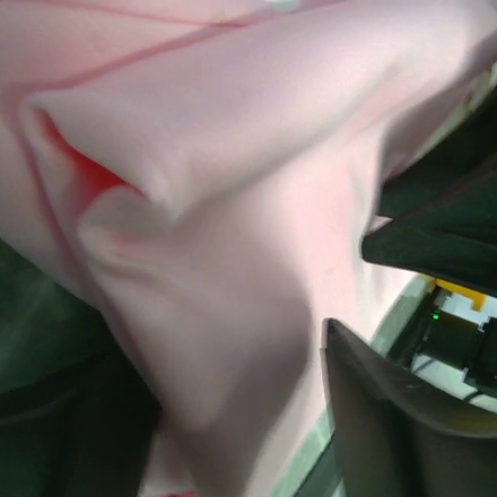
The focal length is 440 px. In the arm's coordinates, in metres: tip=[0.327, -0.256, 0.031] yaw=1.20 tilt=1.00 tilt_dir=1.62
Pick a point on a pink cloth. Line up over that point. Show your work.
Pink cloth: at (180, 155)
Where the gripper would land: (242, 326)
Offset right in the image ≈ -0.046 m
Offset up in the image ≈ 0.072 m
Image right, in the arm's axes = (cos(yaw), sin(yaw)) = (cos(1.20), sin(1.20)) = (0.362, 0.932)
Image up, in the arm's axes = (-sin(yaw), cos(yaw)) = (-0.932, 0.362)
Move = offset right × image right + offset up × image up = -0.046 × (0.362, 0.932) + 0.072 × (-0.932, 0.362) = (-0.084, -0.017) m
Target = tip + move = (0.327, -0.256) + (-0.084, -0.017) = (0.243, -0.273) m
Distance to move = √((-0.084)² + (-0.017)²) = 0.086 m
Lined up before the move (within 0.02 m)? 0.086 ≥ 0.02, so no
